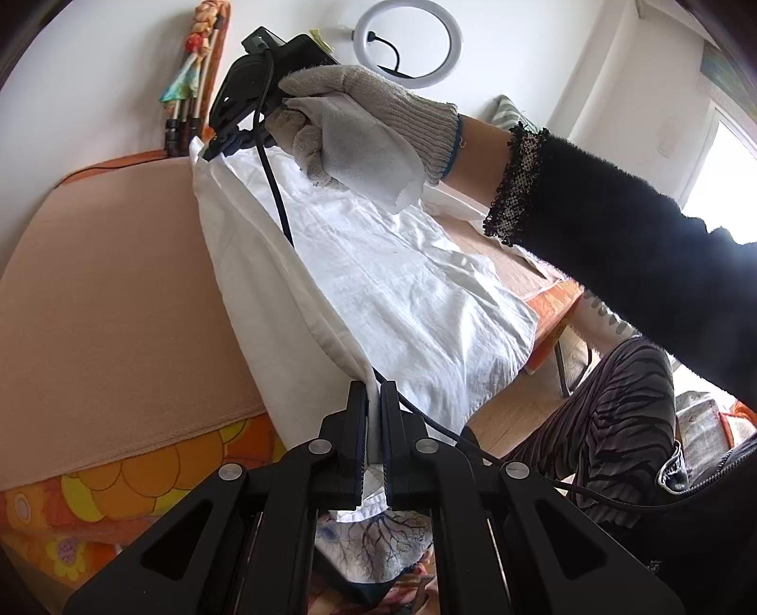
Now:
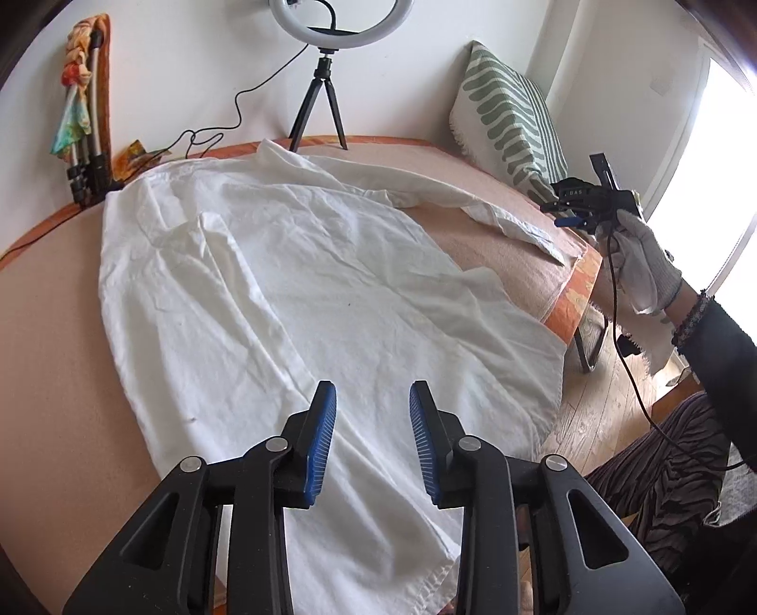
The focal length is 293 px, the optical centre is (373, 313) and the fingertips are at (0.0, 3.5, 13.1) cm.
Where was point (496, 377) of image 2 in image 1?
[486, 313]
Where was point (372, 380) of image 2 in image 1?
[408, 290]
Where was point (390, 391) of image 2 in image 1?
[419, 298]
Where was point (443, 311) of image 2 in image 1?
[453, 270]
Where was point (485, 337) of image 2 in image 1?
[480, 290]
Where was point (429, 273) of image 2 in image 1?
[445, 249]
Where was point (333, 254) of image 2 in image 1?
[384, 226]
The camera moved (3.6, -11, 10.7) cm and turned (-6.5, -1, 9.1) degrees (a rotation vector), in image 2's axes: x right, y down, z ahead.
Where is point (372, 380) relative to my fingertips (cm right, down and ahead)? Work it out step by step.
In image 1: (408, 290)
Lens distortion: small
With the camera's turn undone = (408, 290) rotated by (6.5, 1, -9.1) degrees = (407, 250)
Disparity in y = 250 - 380 = -130 px
Pixels from centre = 250 - 313 = -63 px
Depth = (focal length * move down - pixels from centre * move ahead) / disparity = (293 * (-11) - (-63) * 10.7) / (-130) = (-3223 - (-674.1)) / (-130) = -2548.9 / (-130) = 19.6 cm
Right of the camera = (x - centre x) * depth / focal length = (372 - 373) * 19.6 / 293 = -0.1 cm
Down from the camera = (y - centre y) * depth / focal length = (380 - 313) * 19.6 / 293 = 4.5 cm
From the fingertips = (right, down, depth) - fingertips = (-0.1, 4.5, 19.6) - (0.0, 3.5, 13.1) = (-0.1, 1.0, 6.5) cm
Would closing now pinch that exact spot? no
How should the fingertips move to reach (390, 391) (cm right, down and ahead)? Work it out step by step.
In image 1: (419, 298)
Lens distortion: small
With the camera's turn undone = (419, 298) rotated by (6.5, 1, -9.1) degrees = (419, 257)
Disparity in y = 257 - 391 = -134 px
Pixels from centre = 257 - 313 = -56 px
Depth = (focal length * move down - pixels from centre * move ahead) / disparity = (293 * (-11) - (-56) * 10.7) / (-134) = (-3223 - (-599.2)) / (-134) = -2623.8 / (-134) = 19.6 cm
Right of the camera: about 1.1 cm
Down from the camera: about 5.4 cm
From the fingertips = (right, down, depth) - fingertips = (1.1, 5.4, 19.6) - (0.0, 3.5, 13.1) = (1.1, 1.9, 6.5) cm
Would closing now pinch that exact spot? no
